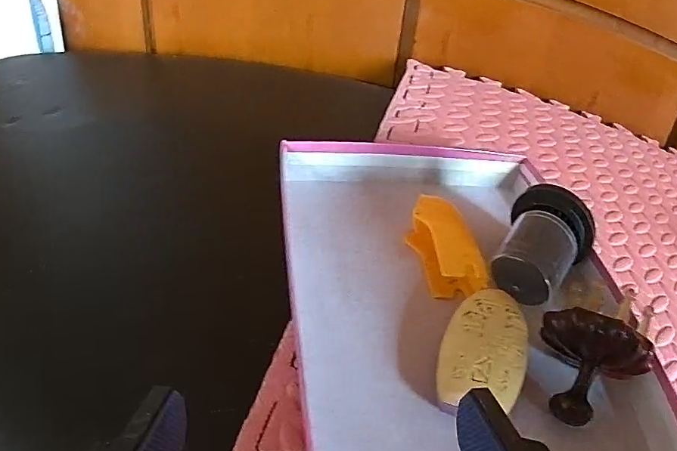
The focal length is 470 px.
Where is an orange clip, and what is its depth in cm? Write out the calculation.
Position in the image: (445, 244)
Edges: (418, 258), (471, 233)
Apparent size = sqrt((471 - 418)^2 + (258 - 233)^2) = 59 px
Physical size: about 3.4 cm
Depth = focal length * physical size / apparent size = 470 * 3.4 / 59 = 27.1 cm
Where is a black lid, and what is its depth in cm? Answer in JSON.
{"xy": [578, 212], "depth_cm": 24.1}
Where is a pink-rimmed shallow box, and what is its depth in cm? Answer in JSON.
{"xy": [324, 346], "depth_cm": 22.4}
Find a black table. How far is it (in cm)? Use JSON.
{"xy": [21, 210], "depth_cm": 34.2}
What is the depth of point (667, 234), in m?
0.334
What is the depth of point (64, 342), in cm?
25.0
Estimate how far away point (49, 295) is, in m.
0.276
